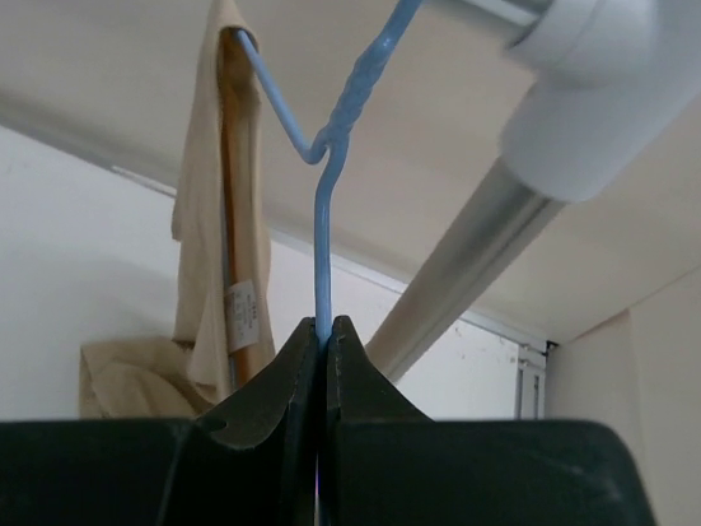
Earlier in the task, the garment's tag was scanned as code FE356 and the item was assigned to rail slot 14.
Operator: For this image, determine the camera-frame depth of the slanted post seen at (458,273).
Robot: 141 mm
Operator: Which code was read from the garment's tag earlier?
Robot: Code FE356.
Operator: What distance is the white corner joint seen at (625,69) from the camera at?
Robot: 82 mm
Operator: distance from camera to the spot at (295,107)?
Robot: 601 mm
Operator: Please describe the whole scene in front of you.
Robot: Your dark gripper, at the bottom of the view, is pinching a blue wire hanger with a twisted neck. A beige garment with a white label hangs from the hanger on the left, and a slanted pale pole runs into a white fitting on the right. Behind them are plain white and off-white surfaces.
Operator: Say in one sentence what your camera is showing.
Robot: Dark gripper fingers are closed around a blue hanger that has a beige garment on it, close to a pale rail with a white fitting.
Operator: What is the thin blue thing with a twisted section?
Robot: It is a clothes hanger made of blue wire.
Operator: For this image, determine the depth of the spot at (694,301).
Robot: 623 mm
